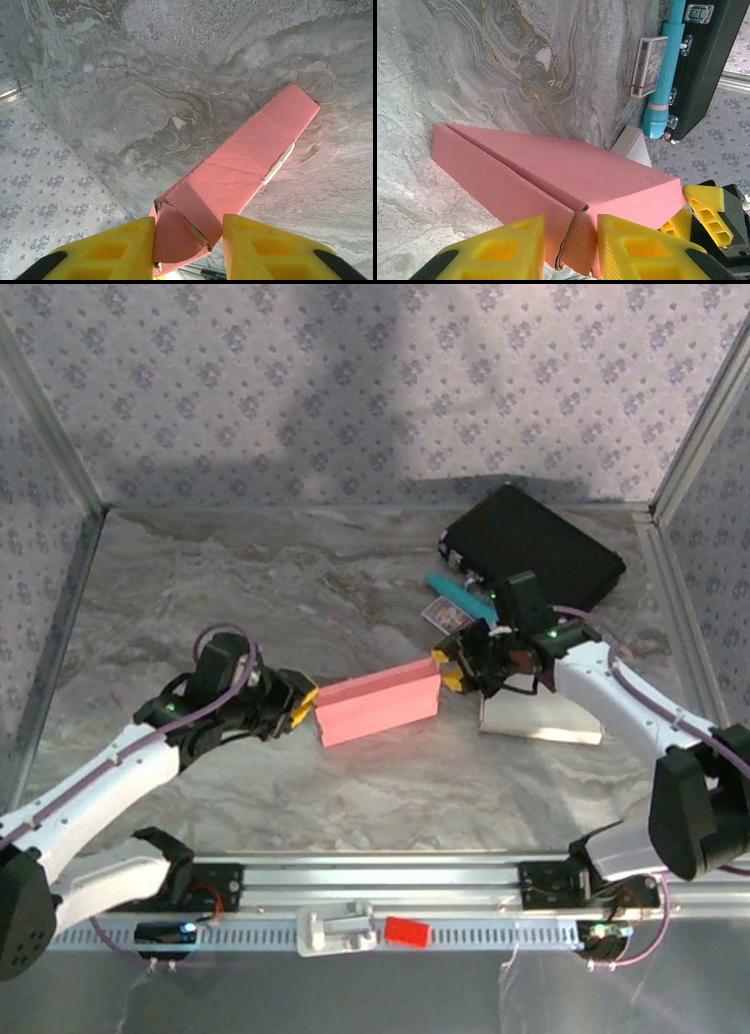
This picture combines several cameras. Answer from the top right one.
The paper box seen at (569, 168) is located two inches from the end effector's fingertips.
